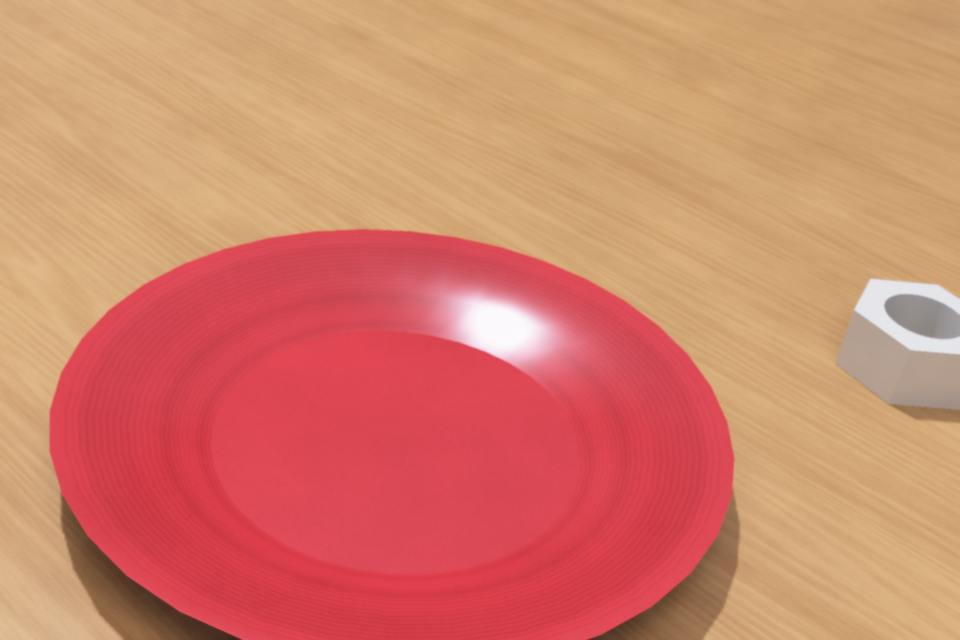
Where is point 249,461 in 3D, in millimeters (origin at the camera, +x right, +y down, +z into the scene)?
(-57, 35, 285)

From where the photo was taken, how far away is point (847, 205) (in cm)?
45.3

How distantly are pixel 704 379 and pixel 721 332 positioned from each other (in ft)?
0.183

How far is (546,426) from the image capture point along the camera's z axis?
0.310 meters

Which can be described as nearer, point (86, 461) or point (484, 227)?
point (86, 461)

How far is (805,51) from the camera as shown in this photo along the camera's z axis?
0.597 metres

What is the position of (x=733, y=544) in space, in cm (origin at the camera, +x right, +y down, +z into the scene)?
(6.3, 5.6, 28.7)

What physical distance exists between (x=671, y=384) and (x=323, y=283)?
10.7 centimetres

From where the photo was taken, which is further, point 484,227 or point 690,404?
point 484,227

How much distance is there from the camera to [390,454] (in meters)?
0.294

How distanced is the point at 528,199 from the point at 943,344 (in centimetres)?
15.6

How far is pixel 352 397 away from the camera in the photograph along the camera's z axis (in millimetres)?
311

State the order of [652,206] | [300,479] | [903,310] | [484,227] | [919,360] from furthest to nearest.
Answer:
[652,206] → [484,227] → [903,310] → [919,360] → [300,479]

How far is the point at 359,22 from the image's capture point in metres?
0.556

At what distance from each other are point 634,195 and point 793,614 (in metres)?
0.206

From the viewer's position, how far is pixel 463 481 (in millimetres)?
289

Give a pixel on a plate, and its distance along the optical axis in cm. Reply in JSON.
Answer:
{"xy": [390, 443], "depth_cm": 29.7}

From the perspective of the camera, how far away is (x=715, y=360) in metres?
0.353
